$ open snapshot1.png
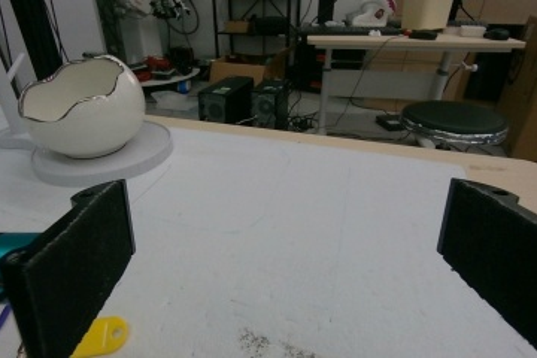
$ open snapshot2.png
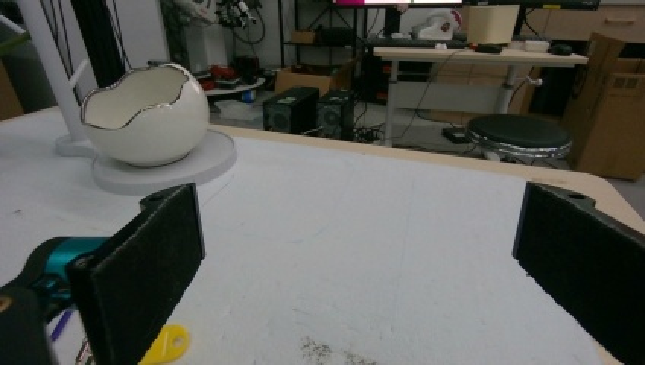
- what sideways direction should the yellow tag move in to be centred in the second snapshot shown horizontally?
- right
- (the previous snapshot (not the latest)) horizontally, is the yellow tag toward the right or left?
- left
